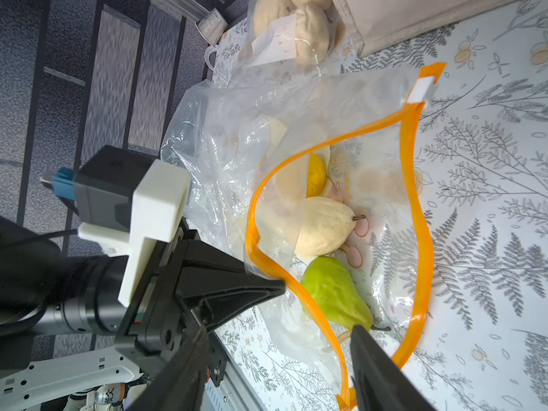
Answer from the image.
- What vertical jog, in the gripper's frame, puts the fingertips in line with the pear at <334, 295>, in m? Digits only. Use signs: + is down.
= 0.108
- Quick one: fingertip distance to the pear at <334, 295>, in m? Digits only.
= 0.177
